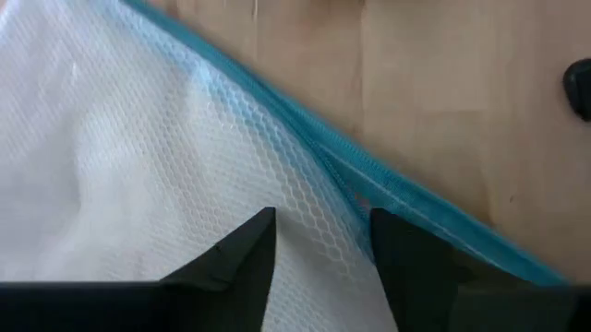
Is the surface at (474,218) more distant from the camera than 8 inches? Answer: No
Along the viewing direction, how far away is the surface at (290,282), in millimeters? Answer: 117 millimeters, roughly.
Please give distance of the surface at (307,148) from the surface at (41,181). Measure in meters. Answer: My estimate is 0.151 meters.
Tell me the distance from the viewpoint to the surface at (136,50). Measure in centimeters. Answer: 14.5 centimeters from the camera.
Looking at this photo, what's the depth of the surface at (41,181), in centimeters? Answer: Approximately 16.1 centimeters.
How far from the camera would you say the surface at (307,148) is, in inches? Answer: I'd estimate 4.6 inches.
